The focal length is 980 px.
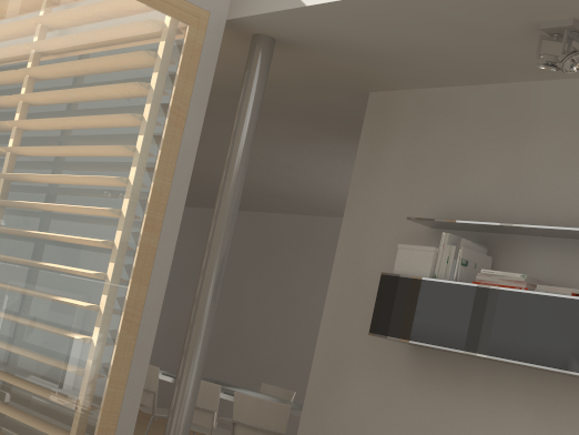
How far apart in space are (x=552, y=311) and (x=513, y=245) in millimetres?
640

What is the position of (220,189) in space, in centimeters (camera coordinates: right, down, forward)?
(-34, -14, 487)

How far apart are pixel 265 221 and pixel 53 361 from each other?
7.74 m

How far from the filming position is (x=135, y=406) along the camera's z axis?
4.60m

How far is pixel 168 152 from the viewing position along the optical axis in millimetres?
4650

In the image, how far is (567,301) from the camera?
4.01 m

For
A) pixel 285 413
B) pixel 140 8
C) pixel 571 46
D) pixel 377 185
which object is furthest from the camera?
pixel 285 413

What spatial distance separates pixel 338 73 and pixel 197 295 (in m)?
1.47

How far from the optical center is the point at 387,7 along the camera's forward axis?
166 inches

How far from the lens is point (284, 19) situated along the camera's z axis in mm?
4651

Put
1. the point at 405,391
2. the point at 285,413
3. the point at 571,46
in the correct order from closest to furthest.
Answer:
1. the point at 571,46
2. the point at 405,391
3. the point at 285,413

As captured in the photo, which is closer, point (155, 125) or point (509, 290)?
point (509, 290)

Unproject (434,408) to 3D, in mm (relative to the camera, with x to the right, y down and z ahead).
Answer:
(698, 923, 4727)

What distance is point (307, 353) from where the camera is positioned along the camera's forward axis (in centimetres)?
1090

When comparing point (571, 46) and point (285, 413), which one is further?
point (285, 413)

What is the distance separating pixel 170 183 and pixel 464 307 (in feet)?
4.86

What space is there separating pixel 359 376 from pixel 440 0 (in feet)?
6.72

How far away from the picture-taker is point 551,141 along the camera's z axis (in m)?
4.62

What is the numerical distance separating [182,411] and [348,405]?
93cm

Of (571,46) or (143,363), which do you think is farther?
(143,363)

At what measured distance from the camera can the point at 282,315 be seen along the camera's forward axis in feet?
37.3

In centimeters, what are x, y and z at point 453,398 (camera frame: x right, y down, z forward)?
(78, 86, 466)

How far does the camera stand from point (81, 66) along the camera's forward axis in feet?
14.2
